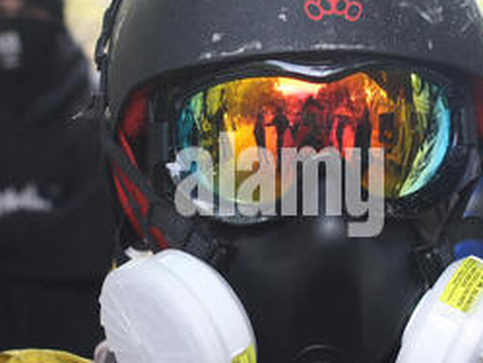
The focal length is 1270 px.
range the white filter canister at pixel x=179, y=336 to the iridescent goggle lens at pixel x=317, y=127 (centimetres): 16.0
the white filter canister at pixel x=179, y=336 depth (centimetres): 79.1
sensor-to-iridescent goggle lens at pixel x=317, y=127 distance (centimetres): 82.0
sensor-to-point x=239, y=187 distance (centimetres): 82.7
